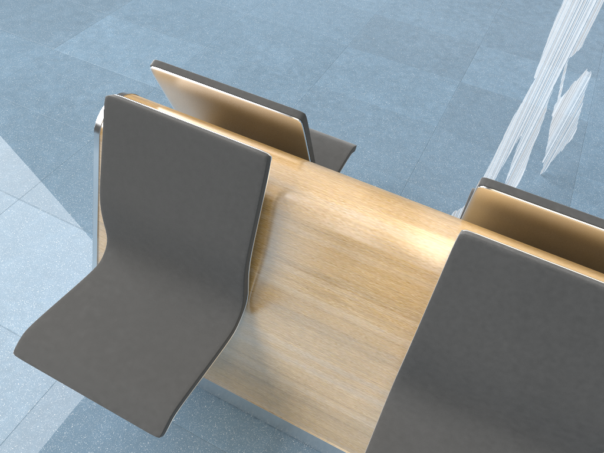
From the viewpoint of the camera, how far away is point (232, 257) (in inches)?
55.5

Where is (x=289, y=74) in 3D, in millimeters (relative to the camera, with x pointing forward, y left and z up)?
(3069, 71, 894)

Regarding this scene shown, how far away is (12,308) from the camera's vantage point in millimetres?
1952

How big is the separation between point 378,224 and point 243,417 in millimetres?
866

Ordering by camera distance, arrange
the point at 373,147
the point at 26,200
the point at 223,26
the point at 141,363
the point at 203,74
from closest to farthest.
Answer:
the point at 141,363 → the point at 26,200 → the point at 373,147 → the point at 203,74 → the point at 223,26

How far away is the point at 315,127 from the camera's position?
2.76 metres

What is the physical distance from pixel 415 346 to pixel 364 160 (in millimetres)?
1467

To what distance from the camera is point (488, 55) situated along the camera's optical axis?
3.34m

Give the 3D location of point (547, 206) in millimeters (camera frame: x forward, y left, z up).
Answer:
(1212, -569, 46)

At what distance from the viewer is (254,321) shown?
1570 millimetres

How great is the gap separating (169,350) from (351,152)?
1.03m

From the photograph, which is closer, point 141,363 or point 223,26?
point 141,363

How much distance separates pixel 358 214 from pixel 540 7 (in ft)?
11.1

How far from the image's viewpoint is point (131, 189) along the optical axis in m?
1.46

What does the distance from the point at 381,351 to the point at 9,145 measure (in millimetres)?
2100

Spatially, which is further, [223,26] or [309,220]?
[223,26]

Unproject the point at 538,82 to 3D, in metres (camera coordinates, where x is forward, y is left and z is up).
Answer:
(1.91, -0.87, 0.53)

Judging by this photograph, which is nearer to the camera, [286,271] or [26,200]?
[286,271]

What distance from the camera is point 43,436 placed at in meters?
1.66

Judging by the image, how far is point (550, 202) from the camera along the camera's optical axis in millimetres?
1215

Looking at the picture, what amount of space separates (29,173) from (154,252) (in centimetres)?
122

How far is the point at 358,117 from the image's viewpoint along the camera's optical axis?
284 centimetres

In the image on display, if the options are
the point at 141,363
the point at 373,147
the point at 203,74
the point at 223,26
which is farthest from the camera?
the point at 223,26
